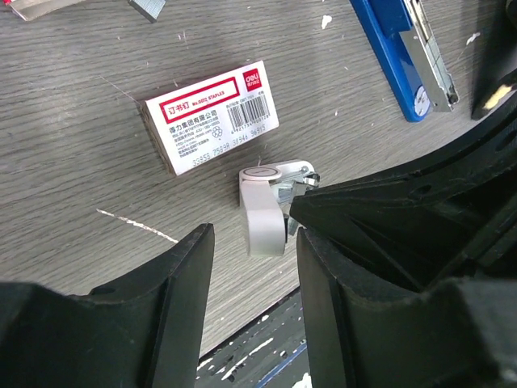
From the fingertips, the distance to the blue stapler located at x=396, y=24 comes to 7.3 inches.
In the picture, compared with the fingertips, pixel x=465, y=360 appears lower.
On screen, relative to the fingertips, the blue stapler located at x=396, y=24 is higher.
